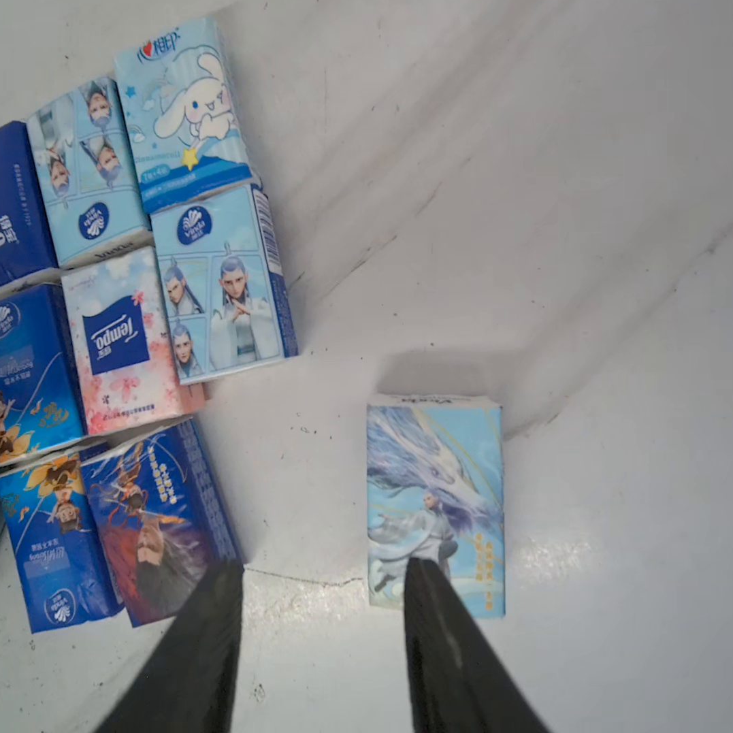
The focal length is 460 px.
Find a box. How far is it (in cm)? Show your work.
Position in the image: (215, 241)
Endpoints: (206, 198), (239, 369)
Span in pixels = √((239 - 206)² + (369 - 198)²) = 174 px
Physical span ≈ 7.1 cm
Distance = focal length · physical span / span in pixels = 460 · 7.1 / 174 = 18.8 cm
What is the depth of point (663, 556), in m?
0.179
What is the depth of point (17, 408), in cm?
22.3
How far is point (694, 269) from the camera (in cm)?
17.8
